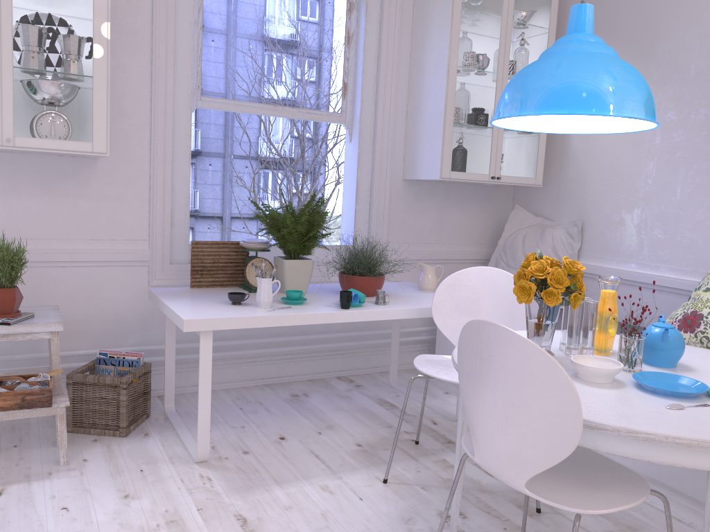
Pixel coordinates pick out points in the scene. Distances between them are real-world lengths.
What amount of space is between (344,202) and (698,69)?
209 cm

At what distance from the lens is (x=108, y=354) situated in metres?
2.93

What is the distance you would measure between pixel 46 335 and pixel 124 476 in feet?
2.20

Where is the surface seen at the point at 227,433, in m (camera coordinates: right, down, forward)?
(-0.59, 0.77, 2.84)

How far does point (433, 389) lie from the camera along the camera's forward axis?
3.65 metres

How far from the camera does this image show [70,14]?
257cm

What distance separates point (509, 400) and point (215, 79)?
265cm

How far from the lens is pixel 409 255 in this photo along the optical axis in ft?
13.1

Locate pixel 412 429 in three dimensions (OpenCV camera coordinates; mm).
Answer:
(283, 801, 3003)

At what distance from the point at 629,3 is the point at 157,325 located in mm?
3224

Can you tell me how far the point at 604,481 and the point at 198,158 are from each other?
5.78 metres

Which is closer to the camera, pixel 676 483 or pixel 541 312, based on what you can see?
pixel 541 312

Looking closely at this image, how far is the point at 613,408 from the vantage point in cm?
155

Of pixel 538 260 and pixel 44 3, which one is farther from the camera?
pixel 44 3

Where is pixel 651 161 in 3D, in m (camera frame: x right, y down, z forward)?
(1.65, -0.59, 3.43)

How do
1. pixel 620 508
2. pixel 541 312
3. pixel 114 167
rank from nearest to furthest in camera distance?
1. pixel 620 508
2. pixel 541 312
3. pixel 114 167

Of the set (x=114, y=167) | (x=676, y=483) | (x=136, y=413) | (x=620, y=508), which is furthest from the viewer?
(x=114, y=167)

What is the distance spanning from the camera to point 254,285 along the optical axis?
303 cm

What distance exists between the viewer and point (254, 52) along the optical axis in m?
3.51

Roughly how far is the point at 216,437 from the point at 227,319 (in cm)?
68

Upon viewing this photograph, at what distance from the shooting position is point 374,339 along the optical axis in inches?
156

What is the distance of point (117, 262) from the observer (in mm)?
3152

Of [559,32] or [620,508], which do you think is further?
[559,32]
